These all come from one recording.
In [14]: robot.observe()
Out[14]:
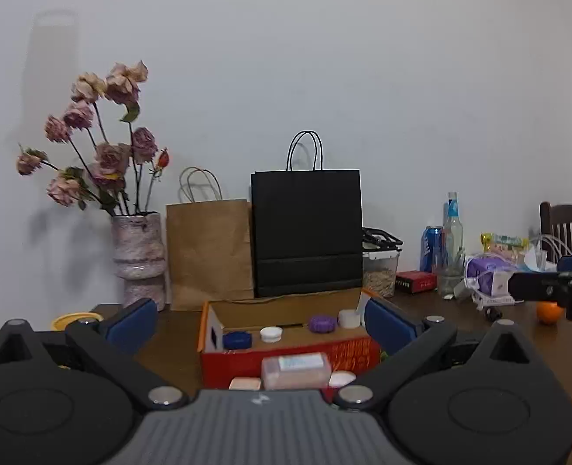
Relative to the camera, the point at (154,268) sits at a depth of 707mm.
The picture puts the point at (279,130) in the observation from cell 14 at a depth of 818mm.
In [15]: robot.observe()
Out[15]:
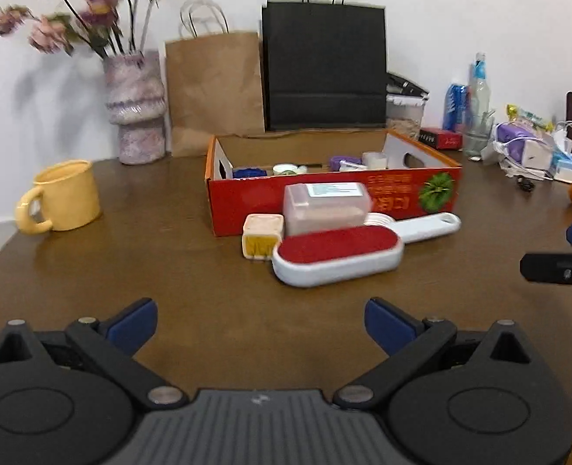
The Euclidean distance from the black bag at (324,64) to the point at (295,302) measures 512mm.
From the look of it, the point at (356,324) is 253mm from the camera.
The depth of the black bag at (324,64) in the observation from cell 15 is 590mm.
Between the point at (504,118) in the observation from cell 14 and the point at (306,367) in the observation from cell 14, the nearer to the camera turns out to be the point at (306,367) in the observation from cell 14.
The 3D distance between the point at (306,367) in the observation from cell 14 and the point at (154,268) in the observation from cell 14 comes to 470mm.
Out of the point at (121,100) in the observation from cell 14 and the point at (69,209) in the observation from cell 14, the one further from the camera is the point at (69,209) in the observation from cell 14.
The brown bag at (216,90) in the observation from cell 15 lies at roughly 623mm from the camera.
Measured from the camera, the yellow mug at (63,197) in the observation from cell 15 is 360mm away.
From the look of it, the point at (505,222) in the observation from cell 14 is 969mm from the camera.
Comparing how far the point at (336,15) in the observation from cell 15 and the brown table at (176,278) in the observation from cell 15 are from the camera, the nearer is the brown table at (176,278) in the observation from cell 15.
